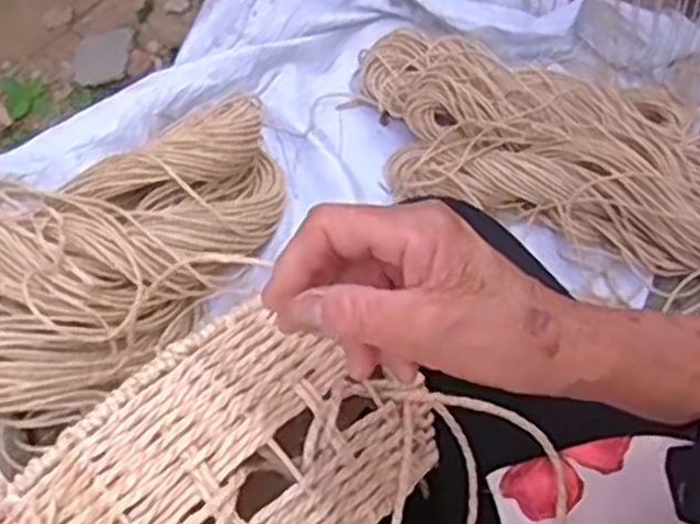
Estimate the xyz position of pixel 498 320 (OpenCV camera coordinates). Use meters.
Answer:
(0.057, 0.022, 0.315)

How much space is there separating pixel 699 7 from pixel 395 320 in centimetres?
124.3

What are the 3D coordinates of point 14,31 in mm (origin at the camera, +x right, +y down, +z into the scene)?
(-504, -349, 1237)

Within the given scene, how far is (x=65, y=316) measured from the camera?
2.740 ft

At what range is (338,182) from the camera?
108.9 cm

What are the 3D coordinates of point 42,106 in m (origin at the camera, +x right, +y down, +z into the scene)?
(-0.421, -0.214, 1.134)

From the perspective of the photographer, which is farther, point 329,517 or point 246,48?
point 246,48

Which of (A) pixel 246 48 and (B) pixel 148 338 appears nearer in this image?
(B) pixel 148 338

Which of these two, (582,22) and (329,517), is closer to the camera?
(329,517)

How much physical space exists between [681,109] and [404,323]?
99.8cm

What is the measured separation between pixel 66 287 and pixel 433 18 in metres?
0.721

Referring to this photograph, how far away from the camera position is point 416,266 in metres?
0.326

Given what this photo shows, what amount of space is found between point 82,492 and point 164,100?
80.4 cm

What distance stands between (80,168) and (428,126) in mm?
460

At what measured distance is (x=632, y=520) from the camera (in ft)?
1.381

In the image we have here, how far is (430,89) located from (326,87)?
0.180 meters

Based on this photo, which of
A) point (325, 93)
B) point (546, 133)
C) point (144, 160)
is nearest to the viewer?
point (144, 160)

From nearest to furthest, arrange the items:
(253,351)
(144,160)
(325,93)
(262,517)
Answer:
(262,517), (253,351), (144,160), (325,93)

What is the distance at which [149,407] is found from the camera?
0.376m

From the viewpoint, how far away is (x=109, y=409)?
1.237ft

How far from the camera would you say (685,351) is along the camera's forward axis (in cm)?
32.9

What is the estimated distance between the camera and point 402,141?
1.180 meters

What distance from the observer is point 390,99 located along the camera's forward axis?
45.58 inches
